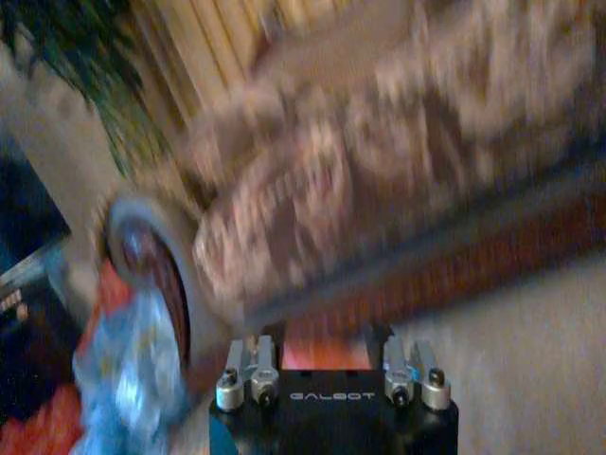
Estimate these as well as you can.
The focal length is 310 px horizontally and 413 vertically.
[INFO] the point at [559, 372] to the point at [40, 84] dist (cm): 243.1
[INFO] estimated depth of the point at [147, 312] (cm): 112.1
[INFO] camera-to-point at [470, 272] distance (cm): 65.5
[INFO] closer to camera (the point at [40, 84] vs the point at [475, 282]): point at [475, 282]
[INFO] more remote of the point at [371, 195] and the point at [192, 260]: point at [192, 260]
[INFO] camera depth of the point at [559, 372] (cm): 54.1
